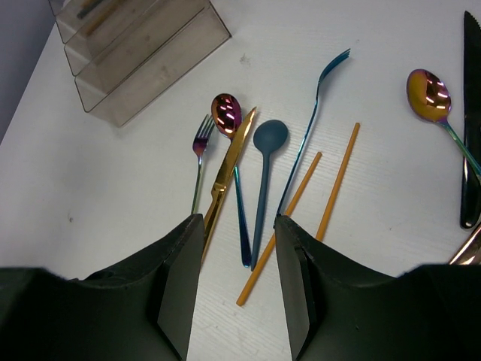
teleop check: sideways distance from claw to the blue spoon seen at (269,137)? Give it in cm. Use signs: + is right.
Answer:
3.5
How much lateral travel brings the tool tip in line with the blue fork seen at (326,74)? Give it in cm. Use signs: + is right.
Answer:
9.9
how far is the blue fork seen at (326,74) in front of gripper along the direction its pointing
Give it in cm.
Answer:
22.8
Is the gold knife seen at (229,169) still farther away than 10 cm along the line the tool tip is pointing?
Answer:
yes
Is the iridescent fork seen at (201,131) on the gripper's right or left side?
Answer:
left
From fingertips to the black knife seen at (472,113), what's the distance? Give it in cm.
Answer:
25.8
